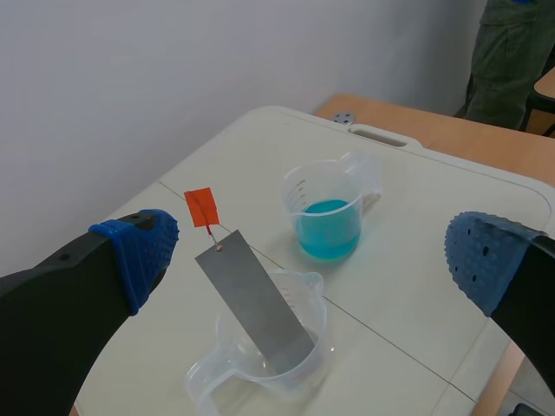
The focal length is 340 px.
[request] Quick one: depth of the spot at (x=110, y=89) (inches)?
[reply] 24.2
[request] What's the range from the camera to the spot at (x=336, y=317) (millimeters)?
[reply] 352
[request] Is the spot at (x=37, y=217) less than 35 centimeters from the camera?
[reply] no
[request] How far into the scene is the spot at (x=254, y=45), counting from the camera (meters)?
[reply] 0.772
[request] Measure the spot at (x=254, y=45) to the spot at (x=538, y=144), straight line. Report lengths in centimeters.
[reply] 65.8
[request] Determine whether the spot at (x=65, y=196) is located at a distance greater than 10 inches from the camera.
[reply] yes
